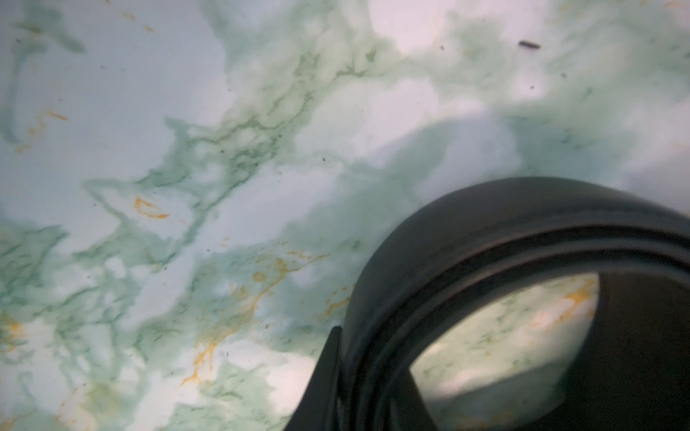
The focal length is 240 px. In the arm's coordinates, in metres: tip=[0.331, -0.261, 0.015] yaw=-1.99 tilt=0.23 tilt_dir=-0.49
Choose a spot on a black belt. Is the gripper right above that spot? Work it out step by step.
Black belt: pixel (629, 374)
Going straight down, the gripper lands at: (356, 339)
Gap right in the picture ≈ 0.107 m
Gap up in the picture ≈ -0.015 m
Picture right, in the arm's axes = (cos(yaw), sin(yaw)) = (cos(-1.99), sin(-1.99)) = (-0.407, -0.913)
Picture up, in the arm's axes = (-sin(yaw), cos(yaw)) = (0.913, -0.407)
Move = gap right · picture right + gap up · picture up = 0.107 · (-0.407, -0.913) + (-0.015) · (0.913, -0.407) = (-0.057, -0.092) m
Target = tip + move = (0.331, -0.261) + (-0.057, -0.092) = (0.274, -0.353) m
Distance to move = √((-0.057)² + (-0.092)²) = 0.108 m
Lined up (within 0.02 m)? 0.108 ≥ 0.02, so no
